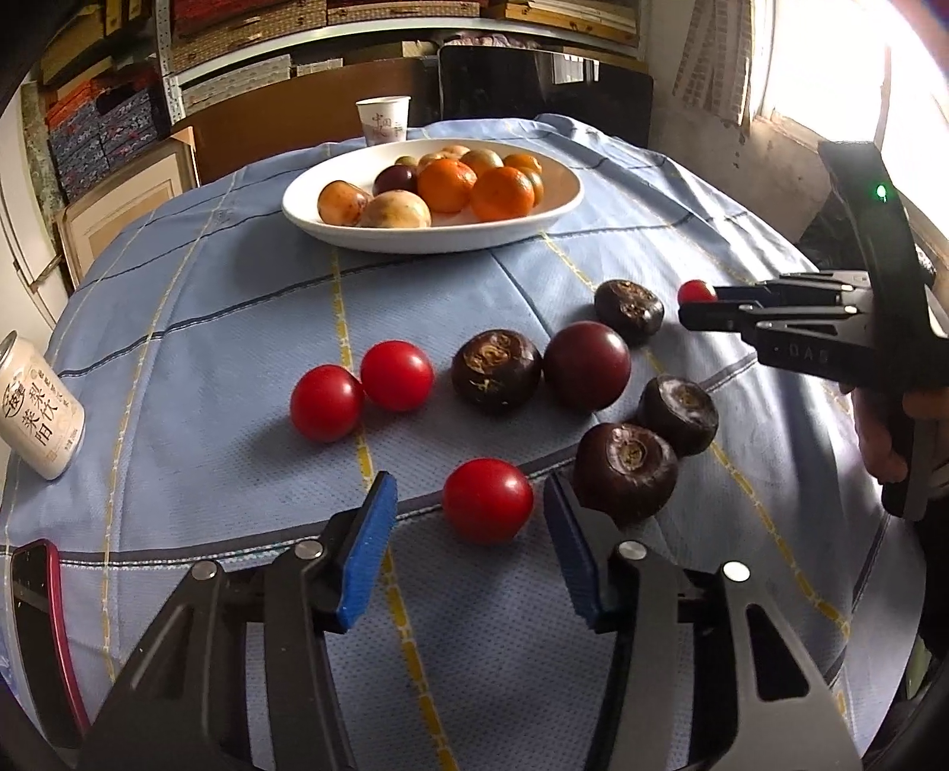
the lone cherry tomato located at [488, 500]_width (inches) = 1.2
range the blue checked tablecloth located at [238, 333] to the lone cherry tomato located at [488, 500] (inches) = 7.3
the smooth purple fruit located at [586, 365] depth estimate (inches) = 5.6
the lone cherry tomato located at [488, 500] vs the paper cup located at [383, 120] nearer camera = lone cherry tomato
